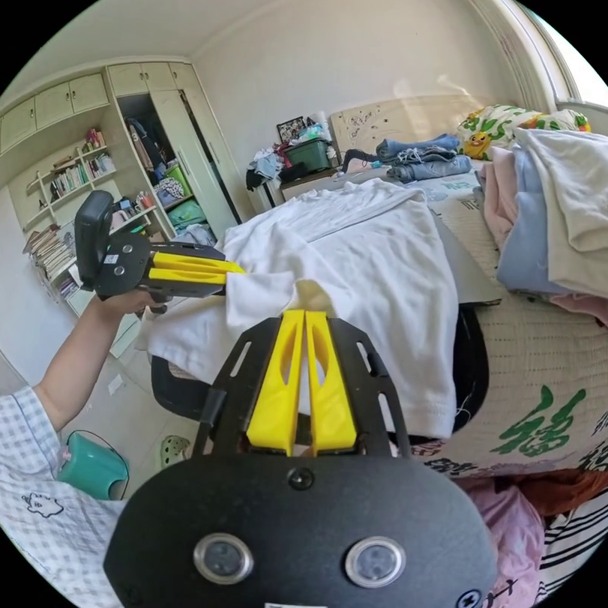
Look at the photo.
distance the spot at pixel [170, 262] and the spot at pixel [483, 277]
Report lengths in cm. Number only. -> 34.0
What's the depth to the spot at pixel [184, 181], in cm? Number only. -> 226.4
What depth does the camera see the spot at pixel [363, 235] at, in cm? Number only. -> 34.1
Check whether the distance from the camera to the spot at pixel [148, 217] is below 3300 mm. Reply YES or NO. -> YES
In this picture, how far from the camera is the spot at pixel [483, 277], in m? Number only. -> 0.180
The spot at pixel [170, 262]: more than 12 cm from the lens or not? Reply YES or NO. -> YES
